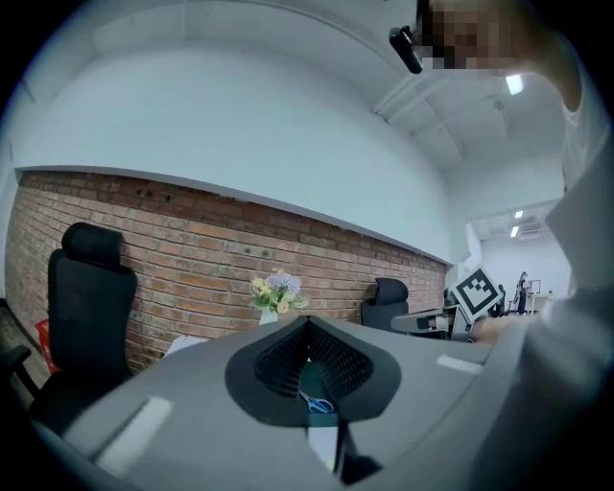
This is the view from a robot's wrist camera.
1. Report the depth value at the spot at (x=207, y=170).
The depth is 48.2cm.
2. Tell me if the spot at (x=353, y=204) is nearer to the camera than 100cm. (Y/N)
Y
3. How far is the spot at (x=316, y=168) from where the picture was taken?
Roughly 70.2cm from the viewpoint.
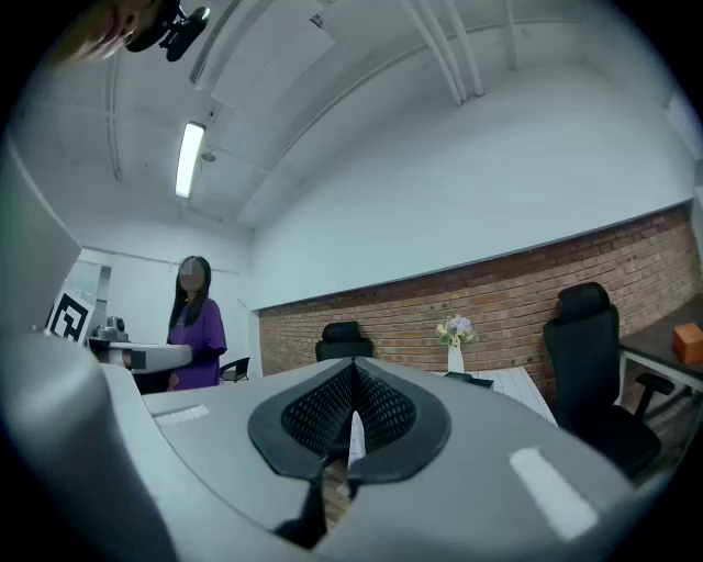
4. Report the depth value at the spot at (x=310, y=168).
The depth is 199.0cm.
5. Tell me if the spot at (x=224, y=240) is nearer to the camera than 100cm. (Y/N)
N
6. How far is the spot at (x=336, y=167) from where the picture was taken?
Roughly 170.4cm from the viewpoint.
